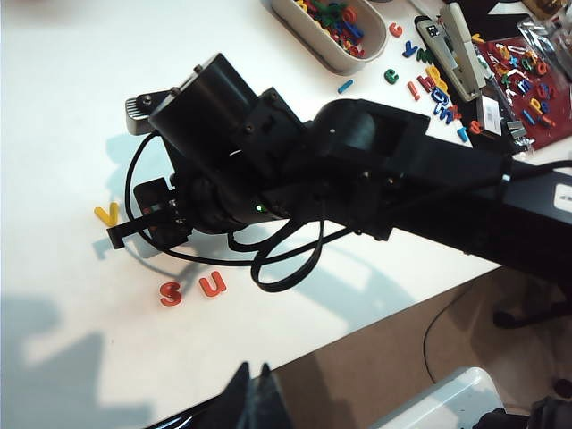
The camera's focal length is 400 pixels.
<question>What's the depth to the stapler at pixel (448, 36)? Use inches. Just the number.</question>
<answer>27.2</answer>
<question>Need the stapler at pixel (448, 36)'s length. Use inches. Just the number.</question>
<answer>6.1</answer>
